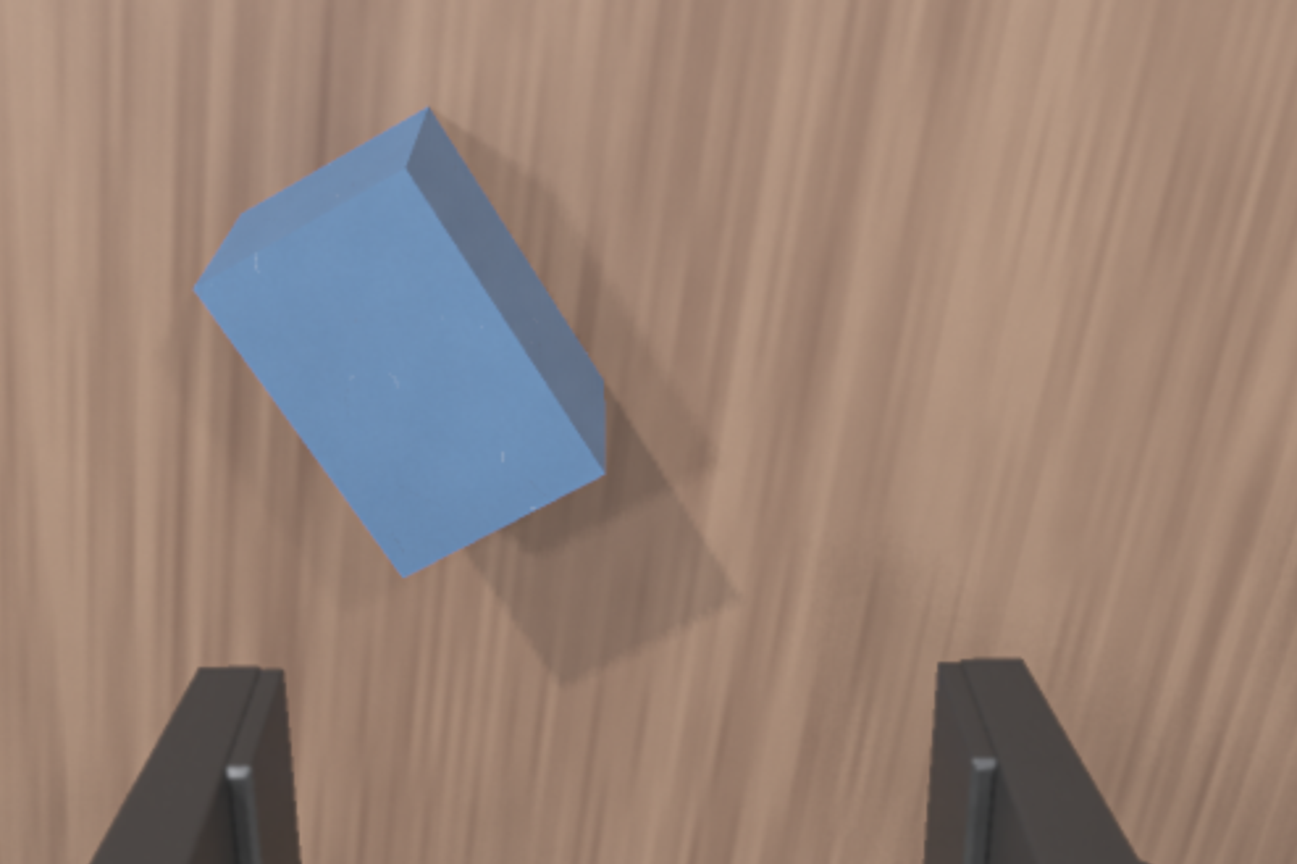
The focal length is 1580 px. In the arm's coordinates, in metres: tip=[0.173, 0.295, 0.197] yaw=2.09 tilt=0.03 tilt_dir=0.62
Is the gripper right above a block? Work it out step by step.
Block: at (410, 345)
Where the gripper would land: (605, 291)
Error right in the image ≈ -0.026 m
Error up in the image ≈ 0.005 m (measured in the arm's xy plane; from this camera angle, the point appears below the landing spot)
Image right, in the arm's axes = (cos(yaw), sin(yaw)) = (cos(2.09), sin(2.09)) = (-0.496, 0.868)
Image up, in the arm's axes = (-sin(yaw), cos(yaw)) = (-0.868, -0.496)
Move = error right * image right + error up * image up = -0.026 * (-0.496, 0.868) + 0.005 * (-0.868, -0.496) = (0.009, -0.025) m
Goal = tip + move = (0.173, 0.295) + (0.009, -0.025) = (0.182, 0.270) m
Length of the move = sqrt(0.009^2 + (-0.025)^2) = 0.027 m
Lined up (within 0.02 m)? 0.027 >= 0.02, so no
